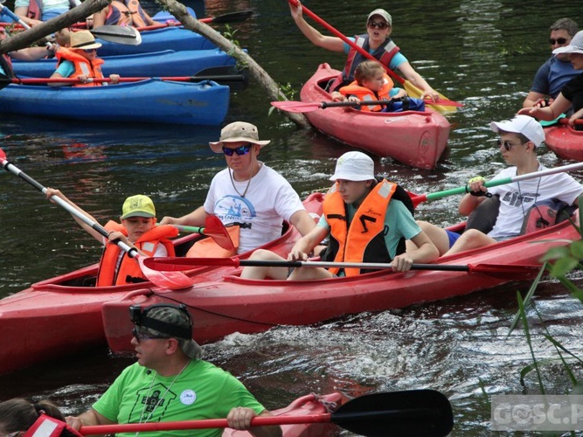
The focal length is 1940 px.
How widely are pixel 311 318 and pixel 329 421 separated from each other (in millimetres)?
3903

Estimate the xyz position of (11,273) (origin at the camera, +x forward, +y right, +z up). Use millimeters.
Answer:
(13410, -1931, -377)

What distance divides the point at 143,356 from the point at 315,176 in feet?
35.1

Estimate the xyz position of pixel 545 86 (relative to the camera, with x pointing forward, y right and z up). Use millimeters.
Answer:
(18140, 2372, 1227)

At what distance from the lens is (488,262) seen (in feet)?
37.6

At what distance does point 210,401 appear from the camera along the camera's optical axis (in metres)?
7.00

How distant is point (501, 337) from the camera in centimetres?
1056

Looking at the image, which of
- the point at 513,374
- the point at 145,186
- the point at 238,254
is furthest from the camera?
the point at 145,186

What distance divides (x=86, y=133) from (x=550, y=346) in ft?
39.1

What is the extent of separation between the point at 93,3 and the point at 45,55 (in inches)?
398

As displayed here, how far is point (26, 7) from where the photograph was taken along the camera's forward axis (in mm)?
26369

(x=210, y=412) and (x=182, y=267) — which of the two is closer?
(x=210, y=412)

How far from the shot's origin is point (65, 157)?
19.5m

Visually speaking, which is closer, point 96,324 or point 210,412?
point 210,412

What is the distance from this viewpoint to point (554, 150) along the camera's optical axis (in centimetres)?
1719

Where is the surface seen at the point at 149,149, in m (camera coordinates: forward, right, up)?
(20.07, -1.46, 0.72)

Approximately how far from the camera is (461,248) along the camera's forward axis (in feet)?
38.4

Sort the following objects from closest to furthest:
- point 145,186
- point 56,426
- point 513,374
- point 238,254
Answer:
point 56,426 < point 513,374 < point 238,254 < point 145,186

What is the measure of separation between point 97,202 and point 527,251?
5780 millimetres

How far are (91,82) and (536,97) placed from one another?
20.0 ft

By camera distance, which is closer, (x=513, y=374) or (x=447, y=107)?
(x=513, y=374)

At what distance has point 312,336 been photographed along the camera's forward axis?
1088cm

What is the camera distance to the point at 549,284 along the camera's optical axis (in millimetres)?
12182
